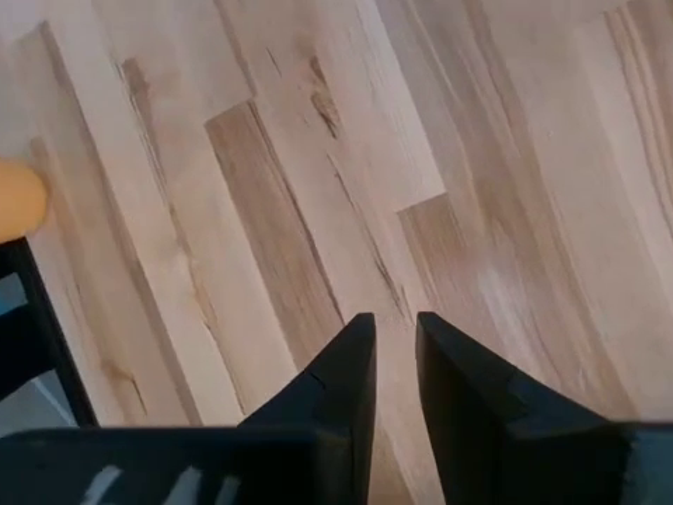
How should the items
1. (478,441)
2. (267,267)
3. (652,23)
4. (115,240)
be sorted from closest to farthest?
(478,441), (652,23), (267,267), (115,240)

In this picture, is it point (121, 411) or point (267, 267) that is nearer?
point (267, 267)

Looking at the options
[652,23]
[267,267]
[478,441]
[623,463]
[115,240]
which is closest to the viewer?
[623,463]

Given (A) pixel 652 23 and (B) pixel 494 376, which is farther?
(A) pixel 652 23

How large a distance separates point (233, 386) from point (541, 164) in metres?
0.250

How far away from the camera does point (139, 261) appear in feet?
1.112

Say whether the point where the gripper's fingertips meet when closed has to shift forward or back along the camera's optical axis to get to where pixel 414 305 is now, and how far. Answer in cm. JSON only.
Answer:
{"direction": "forward", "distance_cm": 17.2}

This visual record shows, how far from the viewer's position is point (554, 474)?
0.046 meters

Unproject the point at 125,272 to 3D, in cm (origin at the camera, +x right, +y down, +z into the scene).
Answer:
(-15.7, 1.5, 34.4)

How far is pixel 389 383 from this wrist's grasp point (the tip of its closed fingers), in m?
0.194

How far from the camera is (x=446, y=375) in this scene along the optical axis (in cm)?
8.0

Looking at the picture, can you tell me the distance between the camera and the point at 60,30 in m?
0.337

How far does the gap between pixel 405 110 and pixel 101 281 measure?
25.8 centimetres

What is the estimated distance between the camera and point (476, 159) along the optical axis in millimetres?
259

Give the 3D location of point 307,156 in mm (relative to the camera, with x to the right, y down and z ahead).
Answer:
(-18, -61, 290)

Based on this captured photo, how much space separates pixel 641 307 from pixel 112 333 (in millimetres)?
359

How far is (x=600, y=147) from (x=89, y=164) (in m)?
0.343

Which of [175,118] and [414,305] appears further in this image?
[175,118]

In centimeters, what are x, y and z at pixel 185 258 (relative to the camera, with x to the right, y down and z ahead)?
(-10.6, 0.4, 32.6)

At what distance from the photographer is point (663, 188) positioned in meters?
0.231

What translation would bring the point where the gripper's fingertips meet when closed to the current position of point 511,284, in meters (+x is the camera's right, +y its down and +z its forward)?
(0.087, -0.001, 0.152)

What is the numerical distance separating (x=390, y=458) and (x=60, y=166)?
0.321 metres

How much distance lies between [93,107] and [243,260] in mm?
160

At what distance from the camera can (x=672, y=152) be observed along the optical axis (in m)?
0.228

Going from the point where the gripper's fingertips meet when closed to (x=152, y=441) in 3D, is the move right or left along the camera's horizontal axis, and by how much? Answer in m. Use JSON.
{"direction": "left", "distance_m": 0.030}

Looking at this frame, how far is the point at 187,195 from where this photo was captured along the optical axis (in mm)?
320

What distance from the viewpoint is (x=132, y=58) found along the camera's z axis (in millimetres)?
321
